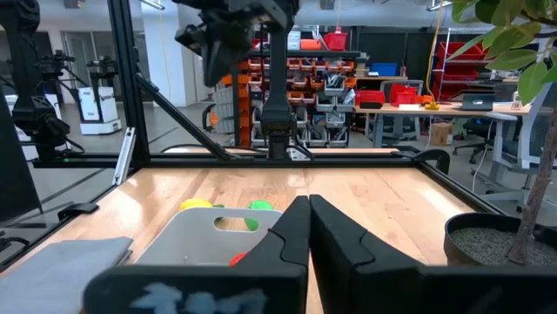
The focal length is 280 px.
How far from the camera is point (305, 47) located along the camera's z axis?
207.5 centimetres

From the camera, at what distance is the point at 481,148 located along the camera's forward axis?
9.672 feet

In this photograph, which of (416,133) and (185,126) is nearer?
(185,126)

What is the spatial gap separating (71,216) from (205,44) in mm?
380

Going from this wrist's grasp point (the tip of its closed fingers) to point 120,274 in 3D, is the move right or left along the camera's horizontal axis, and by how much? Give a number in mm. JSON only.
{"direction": "left", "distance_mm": 30}

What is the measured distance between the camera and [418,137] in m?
2.985

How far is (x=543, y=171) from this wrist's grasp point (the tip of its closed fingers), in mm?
229

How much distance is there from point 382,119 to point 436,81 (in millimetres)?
1738

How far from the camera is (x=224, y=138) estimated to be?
9.654 ft

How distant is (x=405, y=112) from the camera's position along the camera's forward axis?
83.73 inches

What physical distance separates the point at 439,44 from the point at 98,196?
13.726 ft

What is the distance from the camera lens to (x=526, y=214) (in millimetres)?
238

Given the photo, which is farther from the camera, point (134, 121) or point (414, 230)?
point (134, 121)

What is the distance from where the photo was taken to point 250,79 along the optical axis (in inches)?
91.40

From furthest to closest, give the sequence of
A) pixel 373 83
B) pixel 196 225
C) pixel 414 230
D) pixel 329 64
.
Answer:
pixel 373 83 > pixel 329 64 > pixel 414 230 > pixel 196 225

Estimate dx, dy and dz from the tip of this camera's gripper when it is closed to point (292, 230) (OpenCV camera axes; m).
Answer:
(-0.007, 0.000, -0.035)

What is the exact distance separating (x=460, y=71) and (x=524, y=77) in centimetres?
418.1

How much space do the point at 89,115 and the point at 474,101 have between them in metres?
4.204

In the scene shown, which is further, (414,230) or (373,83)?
(373,83)

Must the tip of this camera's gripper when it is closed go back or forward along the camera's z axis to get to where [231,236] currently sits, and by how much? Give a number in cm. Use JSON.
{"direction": "forward", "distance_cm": 24.5}

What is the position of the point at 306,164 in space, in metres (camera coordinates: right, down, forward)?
(0.070, 0.015, 0.719)

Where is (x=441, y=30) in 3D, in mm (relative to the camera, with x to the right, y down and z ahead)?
(2108, -1650, 3625)

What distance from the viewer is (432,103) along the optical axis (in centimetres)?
228.4

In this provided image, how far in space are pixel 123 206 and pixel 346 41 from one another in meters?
1.950

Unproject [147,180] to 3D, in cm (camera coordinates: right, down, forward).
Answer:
(-30.1, 4.9, 64.3)

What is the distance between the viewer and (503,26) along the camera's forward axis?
19.5cm

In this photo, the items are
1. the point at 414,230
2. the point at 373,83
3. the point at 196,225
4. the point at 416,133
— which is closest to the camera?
the point at 196,225
